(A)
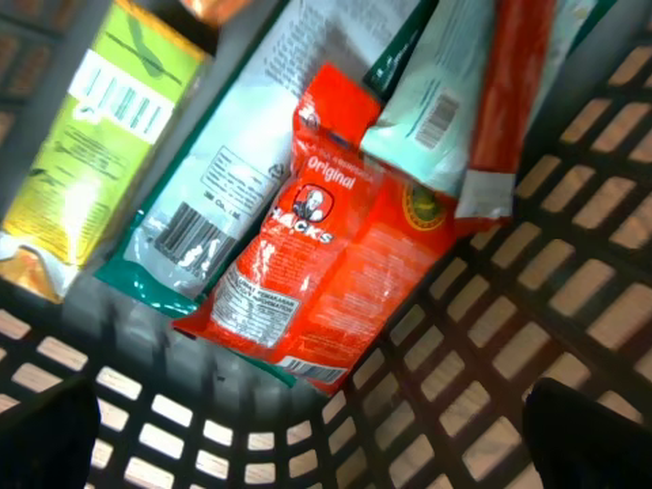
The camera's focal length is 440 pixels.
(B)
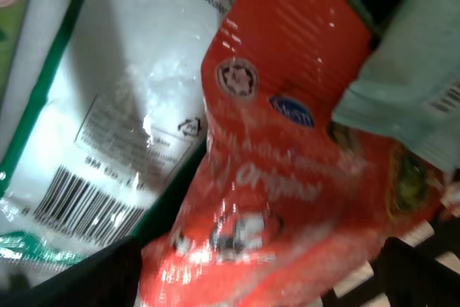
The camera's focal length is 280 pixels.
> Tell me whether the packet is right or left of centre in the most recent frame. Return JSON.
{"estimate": "right"}
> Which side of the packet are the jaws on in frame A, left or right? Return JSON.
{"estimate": "right"}
